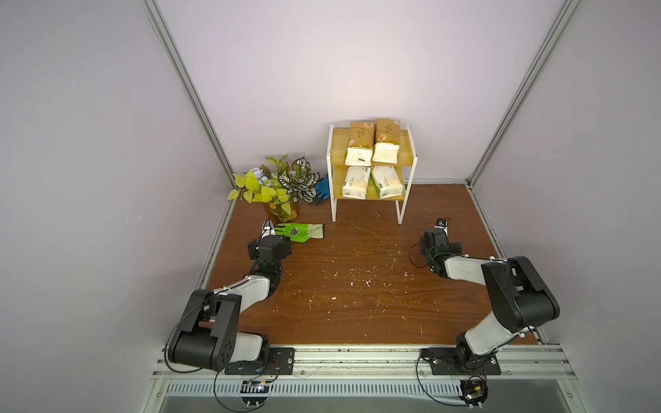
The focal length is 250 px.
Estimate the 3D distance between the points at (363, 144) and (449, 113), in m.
0.477
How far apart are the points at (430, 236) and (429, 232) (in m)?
0.014
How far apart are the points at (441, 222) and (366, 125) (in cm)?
41.8
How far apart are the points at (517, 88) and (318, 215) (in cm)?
91.0
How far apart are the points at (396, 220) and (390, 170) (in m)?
0.242
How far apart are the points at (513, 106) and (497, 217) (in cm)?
48.8
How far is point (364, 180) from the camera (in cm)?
94.5
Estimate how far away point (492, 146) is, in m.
1.073
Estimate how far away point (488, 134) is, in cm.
106.3
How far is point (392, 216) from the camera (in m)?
1.108
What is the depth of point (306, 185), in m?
0.928
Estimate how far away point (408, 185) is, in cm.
89.1
